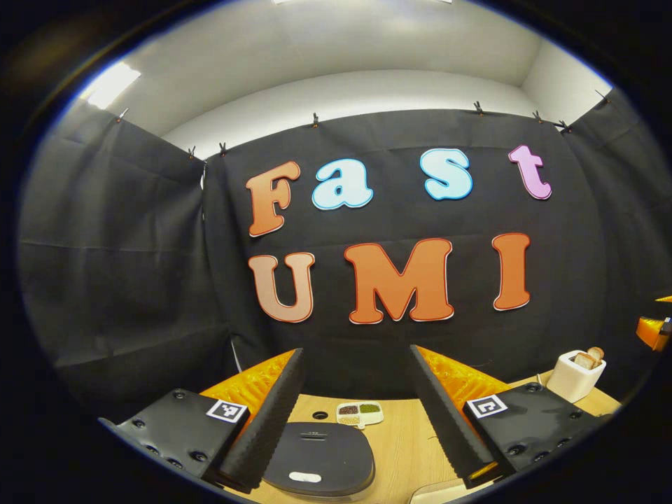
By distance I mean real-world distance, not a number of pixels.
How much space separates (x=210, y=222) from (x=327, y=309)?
80.6cm

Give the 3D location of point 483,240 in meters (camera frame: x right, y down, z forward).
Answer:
(0.493, -0.045, 0.636)

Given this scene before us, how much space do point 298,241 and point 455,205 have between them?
2.020 feet

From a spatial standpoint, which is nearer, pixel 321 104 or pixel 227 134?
pixel 321 104

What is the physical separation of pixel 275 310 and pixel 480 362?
34.02 inches

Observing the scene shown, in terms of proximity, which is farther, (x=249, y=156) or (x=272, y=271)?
(x=249, y=156)

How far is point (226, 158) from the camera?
112.7 centimetres

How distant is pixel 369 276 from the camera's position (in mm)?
774

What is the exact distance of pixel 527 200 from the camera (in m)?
0.572

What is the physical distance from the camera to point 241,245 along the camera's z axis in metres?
1.025

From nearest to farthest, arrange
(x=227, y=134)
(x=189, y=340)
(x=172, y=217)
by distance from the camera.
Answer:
(x=189, y=340)
(x=172, y=217)
(x=227, y=134)

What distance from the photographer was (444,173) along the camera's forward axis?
70.1cm

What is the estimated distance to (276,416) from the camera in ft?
0.259

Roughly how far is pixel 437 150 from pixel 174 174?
4.041 feet

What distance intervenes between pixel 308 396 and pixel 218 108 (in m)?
2.526

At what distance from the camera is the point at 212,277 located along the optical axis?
1.037 metres

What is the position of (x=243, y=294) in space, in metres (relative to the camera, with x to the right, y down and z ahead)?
(-0.464, 0.238, 1.035)

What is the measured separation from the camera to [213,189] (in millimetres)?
1085

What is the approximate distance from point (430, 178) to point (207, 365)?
1309 millimetres

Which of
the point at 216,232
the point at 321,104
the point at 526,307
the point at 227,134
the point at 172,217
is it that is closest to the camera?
the point at 526,307

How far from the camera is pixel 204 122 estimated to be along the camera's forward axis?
1.470 meters

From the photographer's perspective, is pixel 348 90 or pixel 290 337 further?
pixel 348 90

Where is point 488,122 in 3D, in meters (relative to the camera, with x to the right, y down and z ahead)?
(0.646, -0.645, 0.643)
